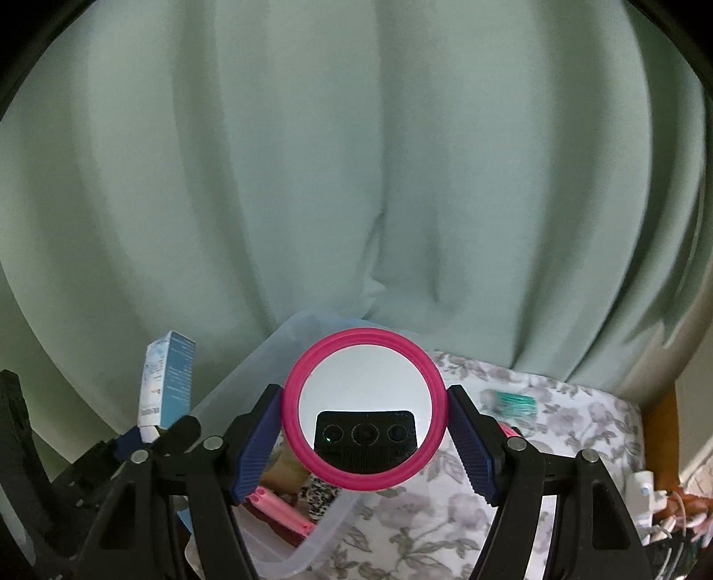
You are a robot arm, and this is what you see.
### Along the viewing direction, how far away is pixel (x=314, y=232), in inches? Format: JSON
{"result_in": 15.5}

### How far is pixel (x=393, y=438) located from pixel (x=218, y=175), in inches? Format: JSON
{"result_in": 14.7}

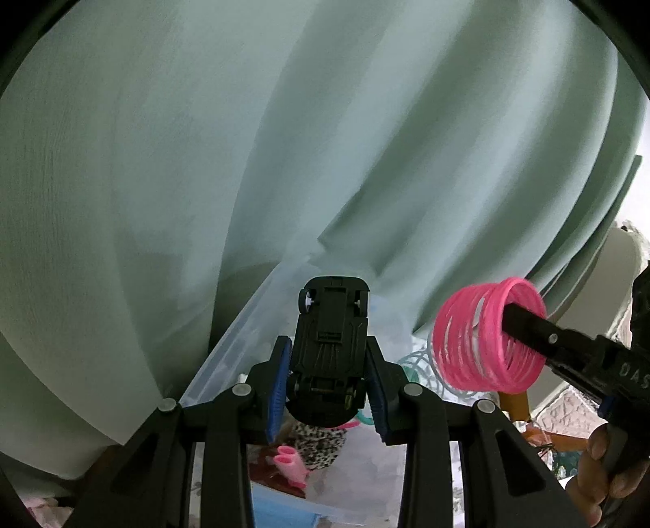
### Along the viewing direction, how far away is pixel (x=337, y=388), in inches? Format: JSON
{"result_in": 3.9}

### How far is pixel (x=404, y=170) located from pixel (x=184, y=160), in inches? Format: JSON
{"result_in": 12.5}

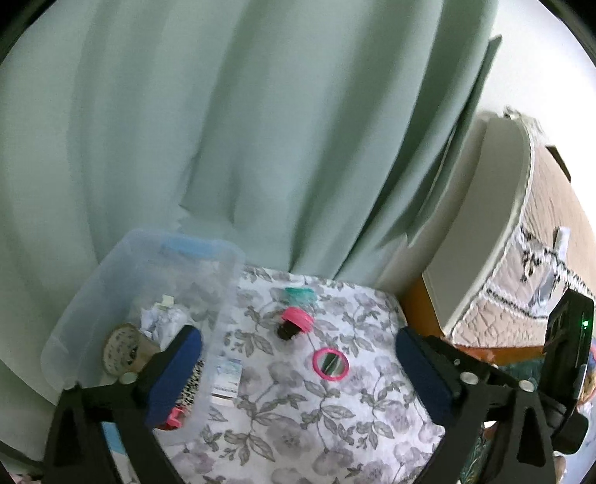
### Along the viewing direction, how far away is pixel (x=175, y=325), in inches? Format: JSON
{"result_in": 12.3}

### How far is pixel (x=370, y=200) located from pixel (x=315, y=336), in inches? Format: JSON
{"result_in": 11.4}

